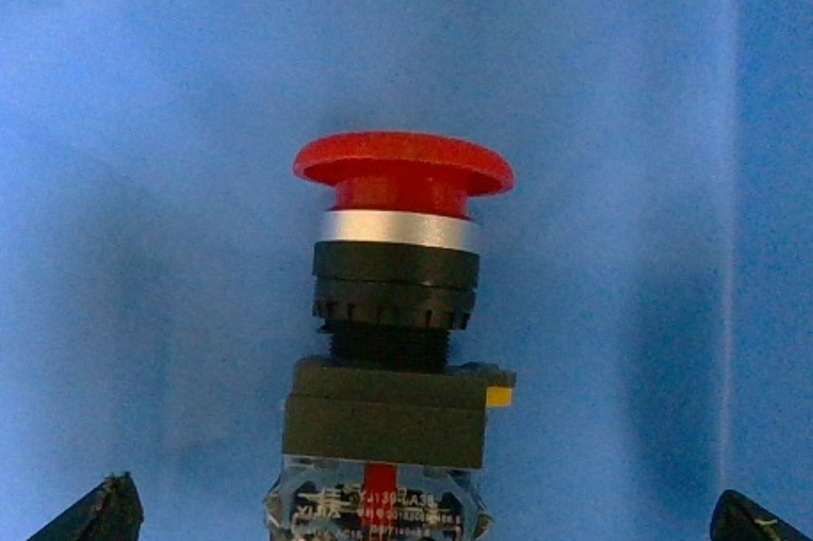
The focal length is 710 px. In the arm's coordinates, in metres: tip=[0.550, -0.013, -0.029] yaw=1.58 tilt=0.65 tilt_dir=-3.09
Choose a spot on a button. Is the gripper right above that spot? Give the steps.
Button: at (391, 387)
Going straight down, the gripper lands at: (405, 477)
Gap right in the picture: about -0.003 m
Gap up in the picture: about 0.015 m
Picture right, in the arm's axes = (cos(yaw), sin(yaw)) = (cos(1.58), sin(1.58)) = (-0.009, 1.000)
Picture up, in the arm's axes = (-sin(yaw), cos(yaw)) = (-1.000, -0.009)
Move = gap right * picture right + gap up * picture up = -0.003 * (-0.009, 1.000) + 0.015 * (-1.000, -0.009) = (-0.015, -0.003) m
Goal = tip + move = (0.550, -0.013) + (-0.015, -0.003) = (0.535, -0.016) m
Length of the move = sqrt((-0.015)^2 + (-0.003)^2) = 0.015 m
Lined up (within 0.02 m)? 0.015 < 0.02, so yes
